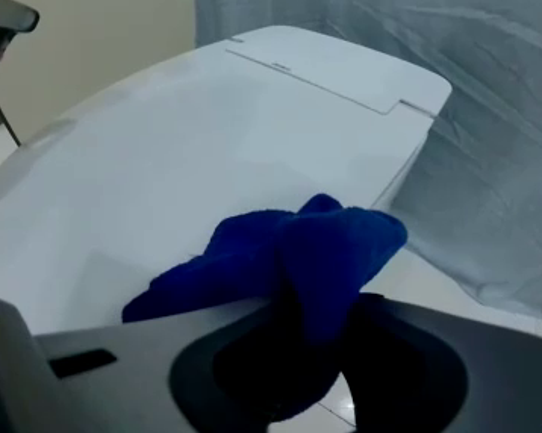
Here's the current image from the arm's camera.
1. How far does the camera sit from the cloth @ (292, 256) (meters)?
~0.094 meters.
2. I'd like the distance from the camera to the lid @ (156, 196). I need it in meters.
~0.178 meters.
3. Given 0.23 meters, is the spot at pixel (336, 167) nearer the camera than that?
Yes.
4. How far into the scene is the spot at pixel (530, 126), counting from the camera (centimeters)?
~21.7 centimeters.
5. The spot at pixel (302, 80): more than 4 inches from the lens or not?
Yes.
